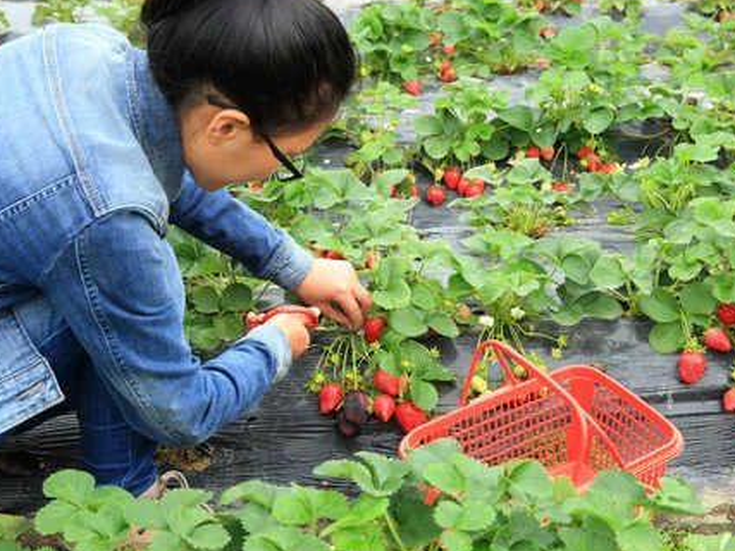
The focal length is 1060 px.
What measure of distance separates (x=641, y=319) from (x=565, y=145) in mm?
1127

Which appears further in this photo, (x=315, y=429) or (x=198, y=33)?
(x=315, y=429)

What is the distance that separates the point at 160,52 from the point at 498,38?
282 centimetres

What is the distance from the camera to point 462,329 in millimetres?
2935

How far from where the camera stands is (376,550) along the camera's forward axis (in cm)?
182

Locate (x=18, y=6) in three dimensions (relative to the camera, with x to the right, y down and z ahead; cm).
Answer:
(-191, -147, 587)

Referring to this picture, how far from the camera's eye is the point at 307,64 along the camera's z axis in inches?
71.3

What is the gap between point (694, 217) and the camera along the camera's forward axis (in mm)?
2993

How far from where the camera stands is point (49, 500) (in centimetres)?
266

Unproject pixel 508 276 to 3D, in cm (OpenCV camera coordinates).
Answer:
(36, 0, 273)

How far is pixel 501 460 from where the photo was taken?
2.67 metres

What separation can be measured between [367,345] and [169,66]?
111 cm

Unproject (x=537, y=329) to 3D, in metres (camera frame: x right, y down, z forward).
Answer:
(0.47, 0.15, 2.94)

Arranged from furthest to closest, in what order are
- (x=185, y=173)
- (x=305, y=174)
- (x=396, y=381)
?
1. (x=305, y=174)
2. (x=396, y=381)
3. (x=185, y=173)

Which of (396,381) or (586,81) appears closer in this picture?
(396,381)

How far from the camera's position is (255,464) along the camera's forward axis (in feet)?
9.09

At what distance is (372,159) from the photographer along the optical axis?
11.8ft

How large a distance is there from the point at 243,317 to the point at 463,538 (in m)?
1.26

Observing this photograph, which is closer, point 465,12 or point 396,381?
point 396,381

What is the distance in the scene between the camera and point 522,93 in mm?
4388

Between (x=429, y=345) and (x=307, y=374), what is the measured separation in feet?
1.11

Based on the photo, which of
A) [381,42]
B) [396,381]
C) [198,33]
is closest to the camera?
[198,33]

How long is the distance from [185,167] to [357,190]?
1061mm
